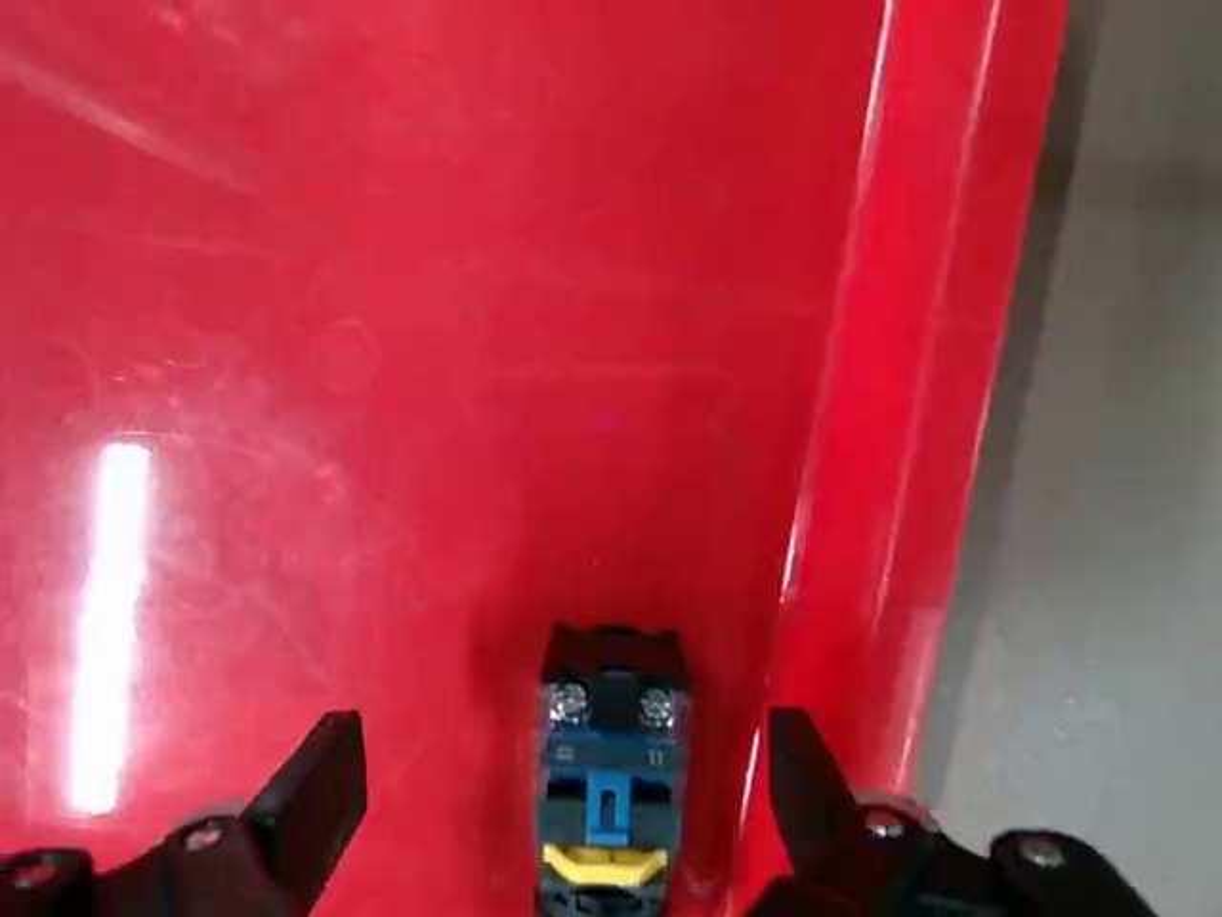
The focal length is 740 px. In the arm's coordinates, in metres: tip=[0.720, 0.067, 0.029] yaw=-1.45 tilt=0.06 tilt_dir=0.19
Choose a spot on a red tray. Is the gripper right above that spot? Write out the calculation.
Red tray: at (443, 329)
Going straight down, the gripper lands at: (573, 720)
Gap right in the image ≈ -0.030 m
Gap up in the image ≈ 0.084 m
Image right, in the arm's axes = (cos(yaw), sin(yaw)) = (cos(-1.45), sin(-1.45)) = (0.121, -0.993)
Image up, in the arm's axes = (-sin(yaw), cos(yaw)) = (0.993, 0.121)
Move = gap right × image right + gap up × image up = -0.030 × (0.121, -0.993) + 0.084 × (0.993, 0.121) = (0.080, 0.040) m
Target = tip + move = (0.720, 0.067) + (0.080, 0.040) = (0.800, 0.107) m
Length of the move = √(0.080² + 0.040²) = 0.089 m
Lined up (within 0.02 m)? 0.089 ≥ 0.02, so no
